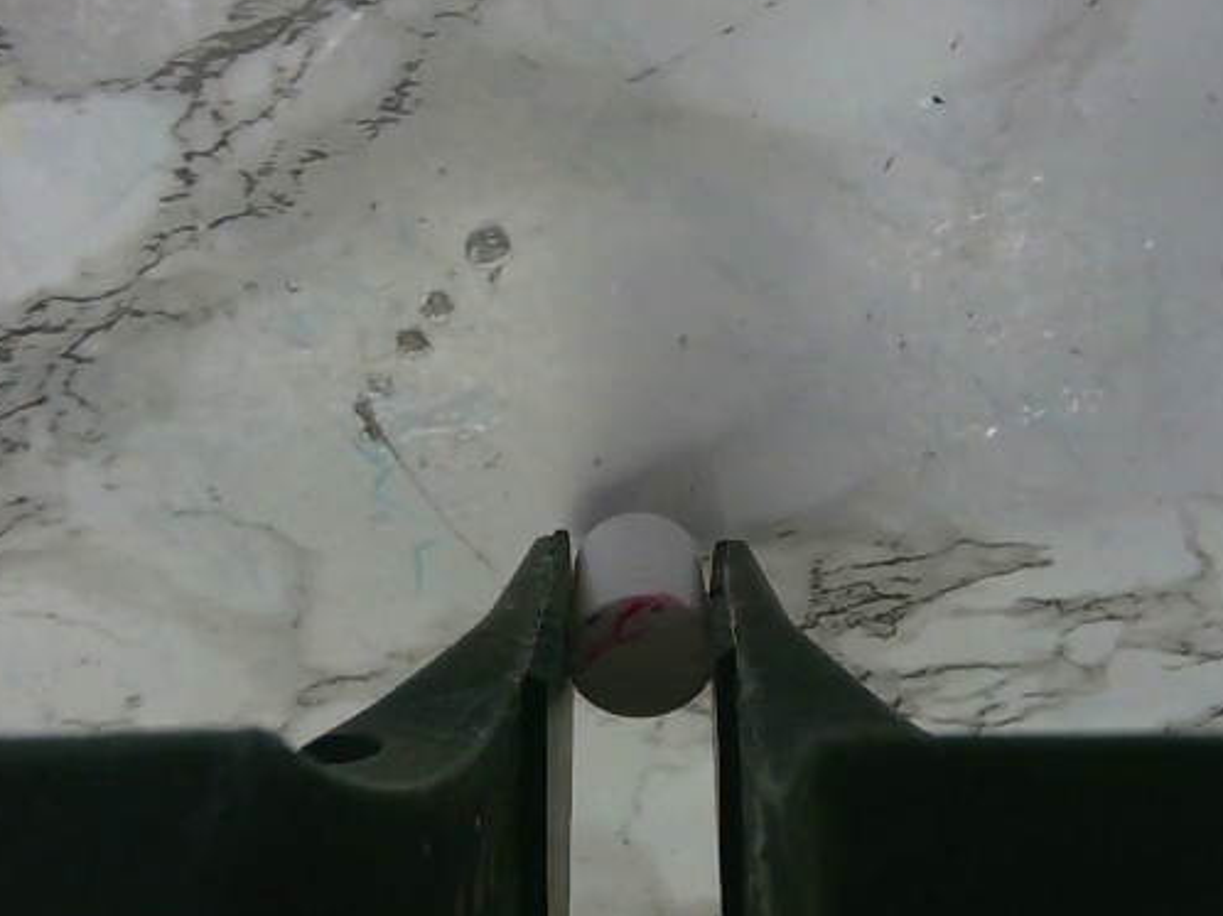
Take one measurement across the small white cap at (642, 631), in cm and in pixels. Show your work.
Physical size ≈ 3.0 cm
Endpoints: (642, 514), (642, 715)
Size in pixels = 715 − 514 = 201 px
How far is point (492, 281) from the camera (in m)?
0.139
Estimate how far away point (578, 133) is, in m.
0.129
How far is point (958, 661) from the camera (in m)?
0.170
